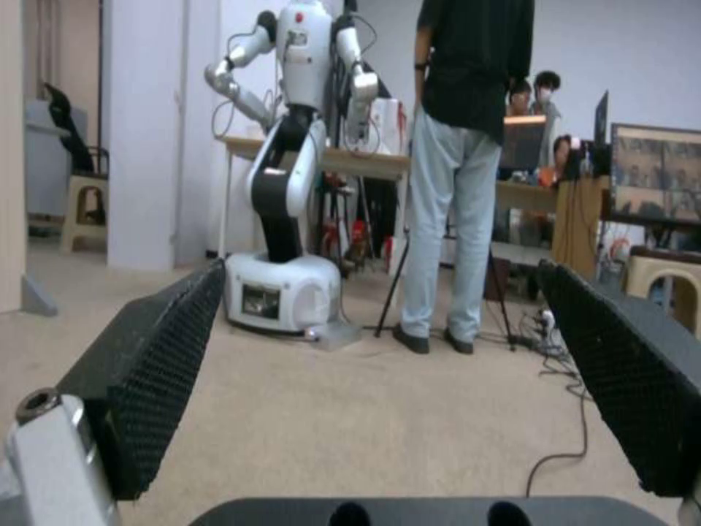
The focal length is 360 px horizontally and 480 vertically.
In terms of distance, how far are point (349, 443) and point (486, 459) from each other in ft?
1.085

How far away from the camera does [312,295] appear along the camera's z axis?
1411mm

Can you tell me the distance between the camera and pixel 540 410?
1111mm

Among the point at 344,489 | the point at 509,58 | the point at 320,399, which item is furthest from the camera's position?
the point at 509,58

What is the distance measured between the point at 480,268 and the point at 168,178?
67.89 inches

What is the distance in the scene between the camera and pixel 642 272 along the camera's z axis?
1367 millimetres

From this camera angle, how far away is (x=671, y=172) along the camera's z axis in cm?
140.0

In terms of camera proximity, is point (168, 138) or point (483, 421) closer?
point (483, 421)

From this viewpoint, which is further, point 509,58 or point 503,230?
point 503,230

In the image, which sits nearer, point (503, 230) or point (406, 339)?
point (406, 339)

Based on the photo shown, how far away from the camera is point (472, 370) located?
1.318 meters

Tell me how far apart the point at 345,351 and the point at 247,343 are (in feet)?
1.156

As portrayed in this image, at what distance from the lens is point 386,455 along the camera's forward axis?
2.609 ft

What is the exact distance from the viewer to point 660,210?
1394mm

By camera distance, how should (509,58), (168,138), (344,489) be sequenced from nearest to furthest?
(344,489), (509,58), (168,138)

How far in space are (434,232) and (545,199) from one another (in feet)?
3.841

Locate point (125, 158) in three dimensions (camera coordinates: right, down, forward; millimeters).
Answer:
(-1259, -432, 1973)

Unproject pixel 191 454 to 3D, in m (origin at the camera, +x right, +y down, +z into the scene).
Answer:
(-0.318, 0.287, 0.703)

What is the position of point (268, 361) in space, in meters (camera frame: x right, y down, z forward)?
(-0.270, 0.241, 1.152)

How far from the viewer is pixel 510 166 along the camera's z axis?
229.5cm

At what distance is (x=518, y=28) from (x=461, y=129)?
0.361 meters

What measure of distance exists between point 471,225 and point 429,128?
1.098ft

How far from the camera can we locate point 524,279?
8.976ft
